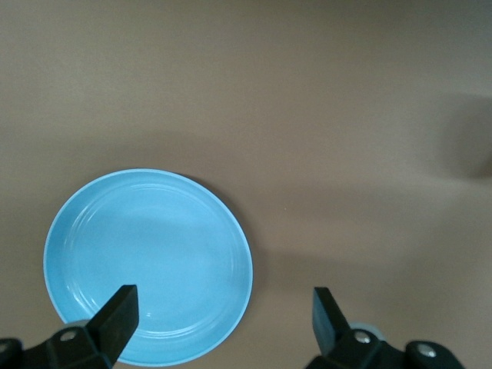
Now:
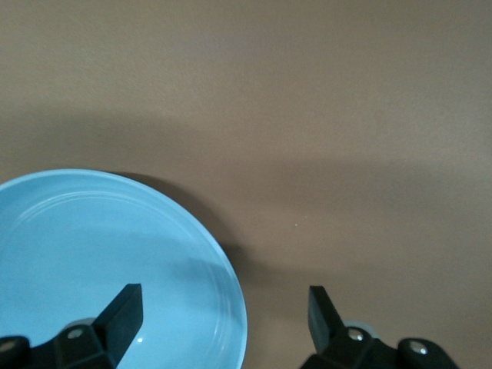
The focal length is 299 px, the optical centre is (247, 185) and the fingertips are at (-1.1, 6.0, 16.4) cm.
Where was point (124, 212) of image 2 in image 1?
[175, 201]
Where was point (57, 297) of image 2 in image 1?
[119, 266]
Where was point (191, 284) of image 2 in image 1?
[217, 260]
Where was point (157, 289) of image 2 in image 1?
[192, 261]
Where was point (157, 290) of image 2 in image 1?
[192, 262]
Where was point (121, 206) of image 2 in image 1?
[173, 196]
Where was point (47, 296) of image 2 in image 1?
[112, 264]
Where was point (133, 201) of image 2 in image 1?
[181, 193]
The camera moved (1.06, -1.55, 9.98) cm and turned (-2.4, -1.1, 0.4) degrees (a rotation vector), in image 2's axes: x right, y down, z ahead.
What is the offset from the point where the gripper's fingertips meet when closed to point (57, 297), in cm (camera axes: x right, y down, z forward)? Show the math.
Same point in image 1: (119, 266)
Lens distortion: small
Without the rotation = (119, 266) rotated by (2.4, 1.1, -0.4) degrees = (128, 253)
Shift in x = 128 - 57 = 71 px
Pixels from centre = 128 - 247 = -119 px
Depth = (focal length * move right - pixels from centre * move ahead) / shift = (299 * 1.06 - (-119) * 9.98) / 71 = (316.94 - (-1187.62)) / 71 = 1504.56 / 71 = 21.2 cm
Right of the camera ~ -13.7 cm
Down from the camera ~ 8.1 cm
From the fingertips = (right, down, depth) - fingertips = (-13.7, 8.1, 21.2) - (-1.1, 6.0, 16.4) = (-12.6, 2.1, 4.8) cm
Between the fingers? no
